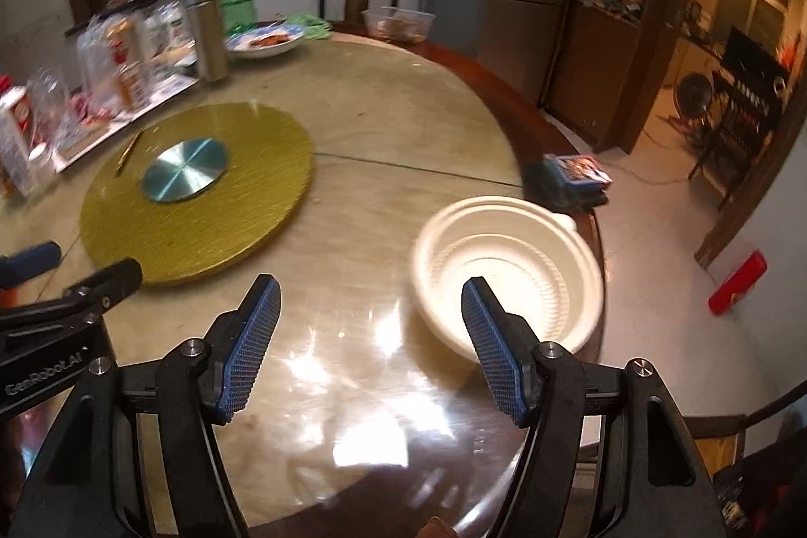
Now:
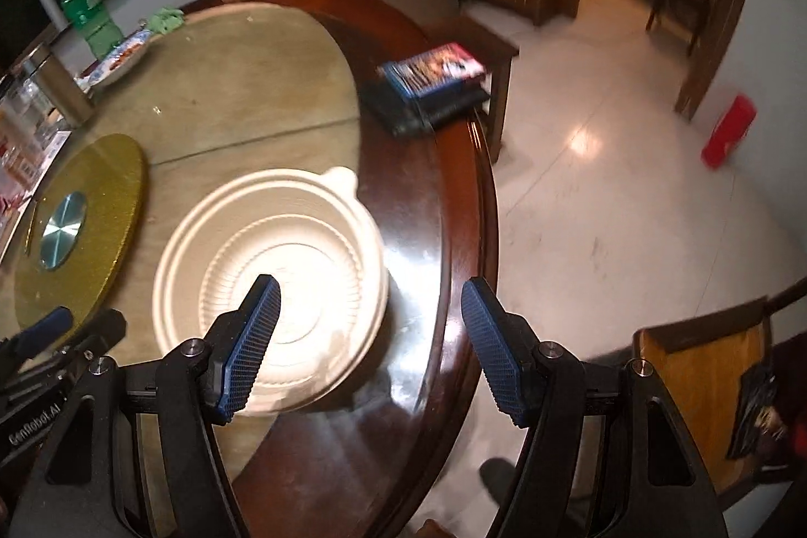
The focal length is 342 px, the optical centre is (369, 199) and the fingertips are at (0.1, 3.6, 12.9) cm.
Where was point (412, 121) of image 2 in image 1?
[565, 202]
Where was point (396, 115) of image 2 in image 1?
[553, 194]
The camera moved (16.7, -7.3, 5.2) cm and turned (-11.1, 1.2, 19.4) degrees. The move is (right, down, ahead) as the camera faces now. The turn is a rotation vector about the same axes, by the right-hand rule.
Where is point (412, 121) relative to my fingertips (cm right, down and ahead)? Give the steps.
In image 1: (565, 202)
Lens distortion: too large to triangulate
Depth: about 30.7 cm
Right of the camera: about 4.0 cm
Down from the camera: about -7.2 cm
From the fingertips = (right, down, depth) - fingertips = (4.0, -7.2, 30.7) - (0.1, 3.6, 12.9) = (3.9, -10.8, 17.8) cm
Between the fingers? no
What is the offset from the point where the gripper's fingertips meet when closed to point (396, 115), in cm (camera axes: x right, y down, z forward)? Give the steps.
In image 1: (553, 194)
Lens distortion: too large to triangulate
Depth: about 31.5 cm
Right of the camera: about 2.5 cm
Down from the camera: about -8.0 cm
From the fingertips = (right, down, depth) - fingertips = (2.5, -8.0, 31.5) - (0.1, 3.6, 12.9) = (2.4, -11.6, 18.6) cm
Between the fingers? no
